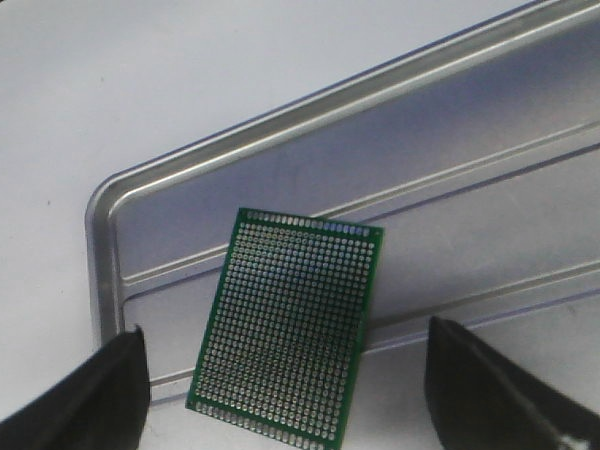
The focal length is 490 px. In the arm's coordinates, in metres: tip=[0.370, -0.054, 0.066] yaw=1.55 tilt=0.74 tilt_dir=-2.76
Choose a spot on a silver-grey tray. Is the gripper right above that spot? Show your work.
Silver-grey tray: pixel (461, 147)
Where the gripper would land: (349, 370)
Offset right in the picture ~ 0.046 m
Offset up in the picture ~ 0.078 m
Picture right, in the arm's axes = (cos(yaw), sin(yaw)) = (cos(1.55), sin(1.55)) = (0.021, 1.000)
Picture up, in the arm's axes = (-sin(yaw), cos(yaw)) = (-1.000, 0.021)
Move = offset right * picture right + offset up * picture up = 0.046 * (0.021, 1.000) + 0.078 * (-1.000, 0.021) = (-0.077, 0.048) m
Goal = tip + move = (0.370, -0.054) + (-0.077, 0.048) = (0.293, -0.006) m
Length of the move = sqrt((-0.077)**2 + 0.048**2) = 0.091 m
Lined up (within 0.02 m)? 0.091 >= 0.02, so no
